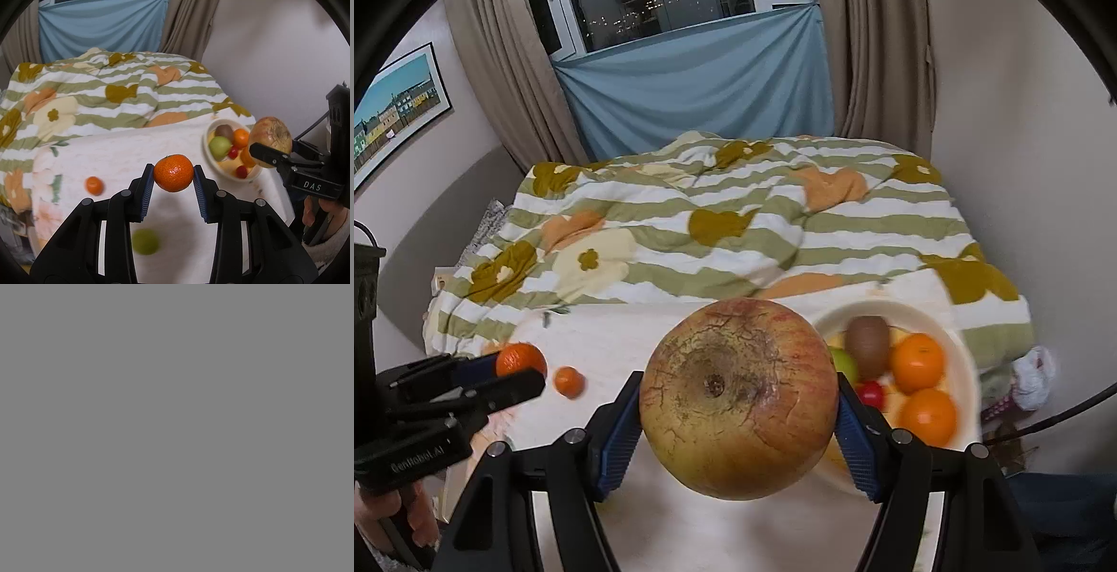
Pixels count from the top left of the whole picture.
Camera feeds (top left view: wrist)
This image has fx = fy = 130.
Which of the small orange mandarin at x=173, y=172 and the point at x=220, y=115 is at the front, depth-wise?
the small orange mandarin at x=173, y=172
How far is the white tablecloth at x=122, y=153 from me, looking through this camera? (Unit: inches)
about 11.3 inches
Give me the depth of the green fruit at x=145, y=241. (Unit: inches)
about 6.1 inches
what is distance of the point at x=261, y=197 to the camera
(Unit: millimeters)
about 291 millimeters
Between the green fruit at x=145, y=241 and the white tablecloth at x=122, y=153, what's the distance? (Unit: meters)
about 0.195 meters
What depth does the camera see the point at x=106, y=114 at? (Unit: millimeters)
about 561 millimeters
